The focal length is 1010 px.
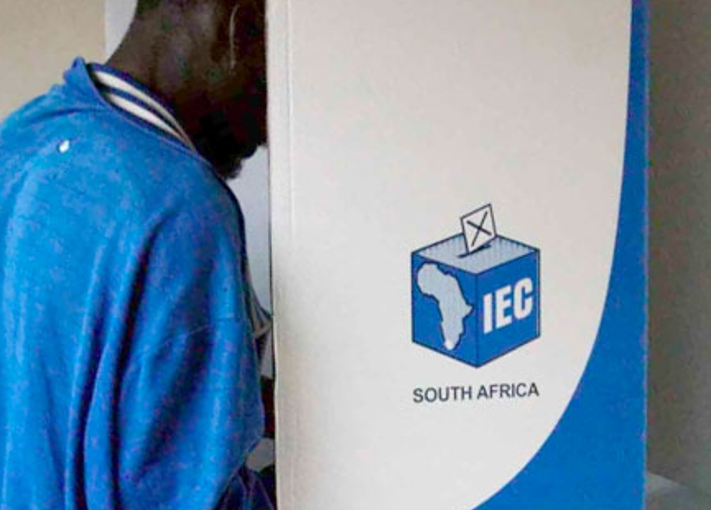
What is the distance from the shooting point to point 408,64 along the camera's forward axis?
88cm

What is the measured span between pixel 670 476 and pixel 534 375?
39cm

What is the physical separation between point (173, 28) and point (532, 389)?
1.62 feet

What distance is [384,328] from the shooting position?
895 millimetres

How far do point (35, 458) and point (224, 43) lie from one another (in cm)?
43

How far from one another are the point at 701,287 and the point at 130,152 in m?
0.65

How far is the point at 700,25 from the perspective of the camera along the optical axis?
3.59 feet

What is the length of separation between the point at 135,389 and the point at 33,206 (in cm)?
19

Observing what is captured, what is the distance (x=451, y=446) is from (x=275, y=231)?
25 cm

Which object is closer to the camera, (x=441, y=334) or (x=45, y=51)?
(x=441, y=334)

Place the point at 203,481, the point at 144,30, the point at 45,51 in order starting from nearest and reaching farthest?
the point at 203,481
the point at 144,30
the point at 45,51

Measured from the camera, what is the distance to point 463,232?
907 millimetres

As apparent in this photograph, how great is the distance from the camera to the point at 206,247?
0.84 meters

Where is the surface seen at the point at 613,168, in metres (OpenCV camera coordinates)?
(0.24, -0.08, 0.95)

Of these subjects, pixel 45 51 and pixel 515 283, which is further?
pixel 45 51

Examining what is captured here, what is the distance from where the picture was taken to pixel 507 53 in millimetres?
909

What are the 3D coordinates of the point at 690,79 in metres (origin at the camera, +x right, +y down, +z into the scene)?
(0.38, -0.20, 1.13)

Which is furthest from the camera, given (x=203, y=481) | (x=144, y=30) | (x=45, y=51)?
(x=45, y=51)

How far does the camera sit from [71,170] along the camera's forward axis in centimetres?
86

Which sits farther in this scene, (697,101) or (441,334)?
(697,101)

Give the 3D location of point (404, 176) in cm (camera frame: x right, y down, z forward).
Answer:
(4, -7, 89)

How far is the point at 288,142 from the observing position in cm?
87

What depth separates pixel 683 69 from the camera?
3.72 ft
